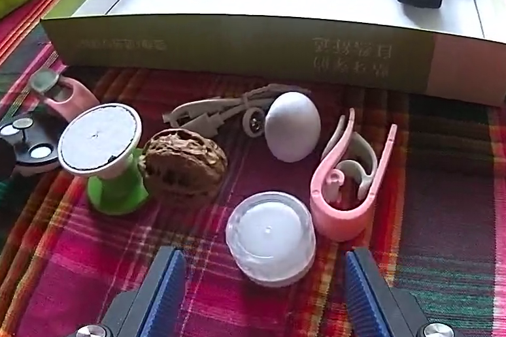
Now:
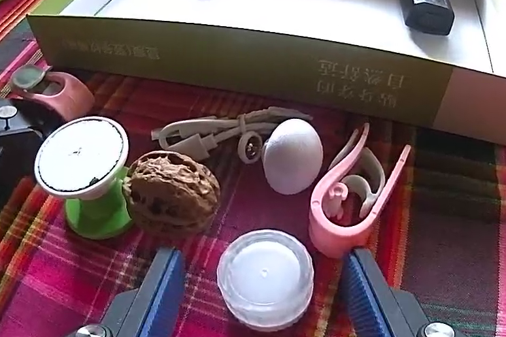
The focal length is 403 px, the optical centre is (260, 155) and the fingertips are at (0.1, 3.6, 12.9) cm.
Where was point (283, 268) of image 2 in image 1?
[287, 227]
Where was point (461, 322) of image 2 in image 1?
[459, 273]
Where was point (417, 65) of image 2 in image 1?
[406, 35]
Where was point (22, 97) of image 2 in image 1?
[39, 100]
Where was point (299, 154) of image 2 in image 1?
[298, 125]
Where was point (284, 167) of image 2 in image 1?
[285, 137]
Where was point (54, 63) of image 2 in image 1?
[70, 61]
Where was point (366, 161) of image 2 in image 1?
[358, 147]
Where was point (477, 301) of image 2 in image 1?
[475, 252]
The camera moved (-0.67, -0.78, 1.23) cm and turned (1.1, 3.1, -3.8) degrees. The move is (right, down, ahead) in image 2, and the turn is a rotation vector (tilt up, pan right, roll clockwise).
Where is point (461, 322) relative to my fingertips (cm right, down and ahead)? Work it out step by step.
Match in image 1: (459, 273)
Lens distortion: too large to triangulate
Depth ≈ 11.0 cm
Right of the camera ≈ 6.5 cm
Down from the camera ≈ 5.4 cm
From the fingertips = (right, down, depth) − fingertips = (6.5, 5.4, 11.0) − (0.1, 3.6, 12.9) = (6.4, 1.8, -1.9) cm
Between the fingers? no
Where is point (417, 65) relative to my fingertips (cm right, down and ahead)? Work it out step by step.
Match in image 1: (406, 35)
Lens distortion: noticeable, but triangulation still works here
With the camera's turn undone = (406, 35) rotated by (-1.1, -3.1, 3.8) degrees = (388, 54)
Disparity in x = 388 − 417 = -29 px
Pixels from centre = 388 − 260 = 128 px
Depth = (focal length × move right − pixels from centre × move ahead) / disparity = (403 × (-0.67) − 128 × 1.23) / (-29) = (-270.01 − 157.44) / (-29) = -427.45 / (-29) = 14.7 cm
Right of the camera ≈ 6.2 cm
Down from the camera ≈ -3.5 cm
From the fingertips = (right, down, depth) − fingertips = (6.2, -3.5, 14.7) − (0.1, 3.6, 12.9) = (6.1, -7.1, 1.8) cm
Between the fingers? no
